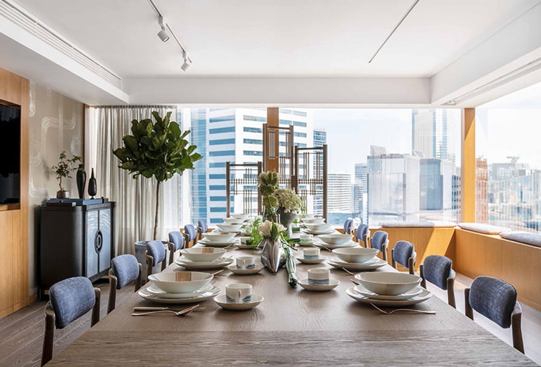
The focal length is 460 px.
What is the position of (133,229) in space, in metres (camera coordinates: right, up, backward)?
(-2.03, -0.68, -6.88)

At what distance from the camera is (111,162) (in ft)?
22.6

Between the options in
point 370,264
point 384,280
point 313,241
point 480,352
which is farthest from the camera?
point 313,241

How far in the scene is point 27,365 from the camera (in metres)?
3.33

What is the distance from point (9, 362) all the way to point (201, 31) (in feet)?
11.0

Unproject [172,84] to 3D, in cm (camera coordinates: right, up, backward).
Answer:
(-142, 144, -670)

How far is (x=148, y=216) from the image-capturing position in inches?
269

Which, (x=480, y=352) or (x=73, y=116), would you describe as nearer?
(x=480, y=352)

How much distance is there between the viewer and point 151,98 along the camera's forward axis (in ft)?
22.1

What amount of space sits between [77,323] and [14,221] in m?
1.37

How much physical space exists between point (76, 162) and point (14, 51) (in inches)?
106

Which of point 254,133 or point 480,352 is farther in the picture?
point 254,133

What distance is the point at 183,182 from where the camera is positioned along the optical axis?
287 inches

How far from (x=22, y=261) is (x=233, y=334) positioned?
437cm

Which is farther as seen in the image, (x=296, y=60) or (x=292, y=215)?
(x=296, y=60)

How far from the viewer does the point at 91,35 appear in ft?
15.4

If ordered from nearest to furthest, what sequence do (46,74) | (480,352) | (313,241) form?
1. (480,352)
2. (313,241)
3. (46,74)

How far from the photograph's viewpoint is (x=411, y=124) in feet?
24.6

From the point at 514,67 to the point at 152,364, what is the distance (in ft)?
15.5

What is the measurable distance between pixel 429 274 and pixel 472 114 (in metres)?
5.16

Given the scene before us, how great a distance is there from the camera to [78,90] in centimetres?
575

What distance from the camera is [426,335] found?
1.46 metres

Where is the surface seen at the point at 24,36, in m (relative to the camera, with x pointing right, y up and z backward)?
(-2.06, 1.23, -3.87)
